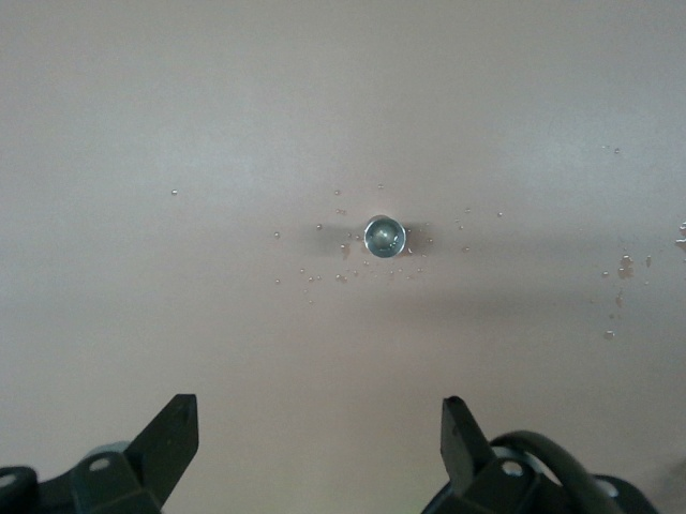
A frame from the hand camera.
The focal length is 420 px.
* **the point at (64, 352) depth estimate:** 0.64 m
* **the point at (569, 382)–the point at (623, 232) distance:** 0.24 m
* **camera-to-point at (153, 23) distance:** 0.56 m
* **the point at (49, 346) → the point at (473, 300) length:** 0.66 m
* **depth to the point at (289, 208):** 0.60 m
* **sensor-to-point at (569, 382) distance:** 0.63 m
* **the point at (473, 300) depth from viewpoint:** 0.61 m
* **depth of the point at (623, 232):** 0.59 m
